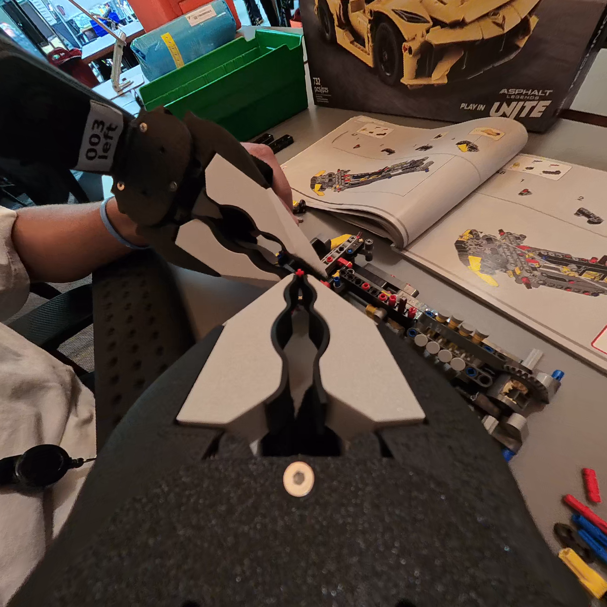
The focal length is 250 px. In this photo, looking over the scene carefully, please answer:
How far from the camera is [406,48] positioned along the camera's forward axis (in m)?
0.335

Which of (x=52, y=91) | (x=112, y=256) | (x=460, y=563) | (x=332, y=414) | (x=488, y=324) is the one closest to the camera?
(x=460, y=563)

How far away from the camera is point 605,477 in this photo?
140 millimetres

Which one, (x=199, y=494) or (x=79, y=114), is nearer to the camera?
(x=199, y=494)

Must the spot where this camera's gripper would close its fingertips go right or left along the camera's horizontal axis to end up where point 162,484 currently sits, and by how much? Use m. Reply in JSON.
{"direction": "left", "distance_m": 0.026}

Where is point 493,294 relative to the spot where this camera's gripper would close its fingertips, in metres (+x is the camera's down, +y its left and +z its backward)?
(0.008, -0.156, -0.056)

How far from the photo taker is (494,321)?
0.658 feet

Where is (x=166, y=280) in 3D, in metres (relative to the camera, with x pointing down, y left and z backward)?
(-0.027, 0.164, -0.305)

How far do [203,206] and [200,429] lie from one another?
0.160 metres

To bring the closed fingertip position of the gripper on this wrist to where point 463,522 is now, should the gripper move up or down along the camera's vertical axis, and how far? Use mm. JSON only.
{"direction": "down", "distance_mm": 53}

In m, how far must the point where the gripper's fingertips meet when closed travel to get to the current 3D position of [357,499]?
0.118

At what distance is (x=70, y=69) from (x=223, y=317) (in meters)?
3.210

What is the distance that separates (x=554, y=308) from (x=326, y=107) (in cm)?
50.1

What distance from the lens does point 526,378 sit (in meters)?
0.152

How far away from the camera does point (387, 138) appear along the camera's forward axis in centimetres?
37.6

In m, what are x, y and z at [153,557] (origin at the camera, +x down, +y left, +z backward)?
(0.040, 0.024, -0.040)

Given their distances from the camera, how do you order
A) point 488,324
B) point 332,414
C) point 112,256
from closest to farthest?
point 332,414, point 488,324, point 112,256

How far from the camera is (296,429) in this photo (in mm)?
193

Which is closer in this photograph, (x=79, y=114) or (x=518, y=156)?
(x=79, y=114)

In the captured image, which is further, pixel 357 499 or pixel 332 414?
pixel 332 414

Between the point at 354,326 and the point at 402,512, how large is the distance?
0.190 feet

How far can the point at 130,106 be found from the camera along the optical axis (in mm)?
868

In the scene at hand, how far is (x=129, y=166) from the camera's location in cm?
17.0

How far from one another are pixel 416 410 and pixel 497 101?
416 mm

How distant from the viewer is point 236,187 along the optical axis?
0.156m

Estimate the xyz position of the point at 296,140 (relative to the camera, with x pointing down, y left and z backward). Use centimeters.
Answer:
(-28.6, 1.2, -44.7)

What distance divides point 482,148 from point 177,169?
29.2 cm
